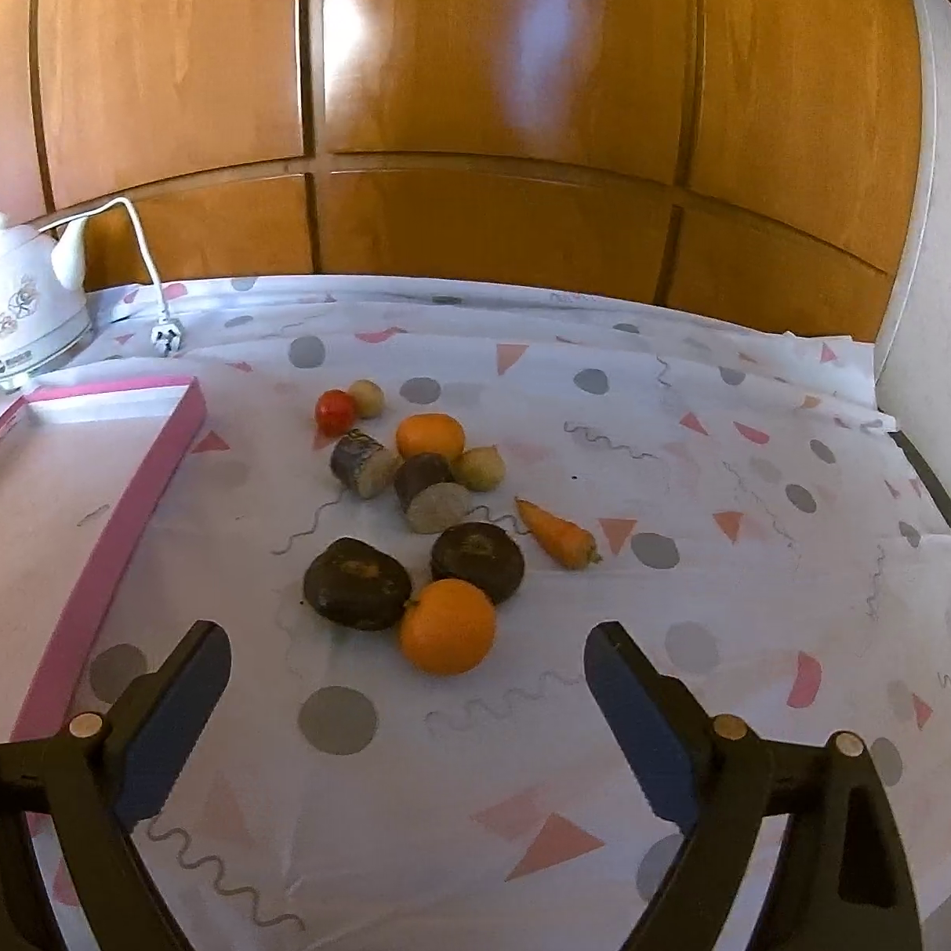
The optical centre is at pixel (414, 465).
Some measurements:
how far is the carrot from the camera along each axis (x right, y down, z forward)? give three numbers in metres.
(0.078, 0.026, 0.230)
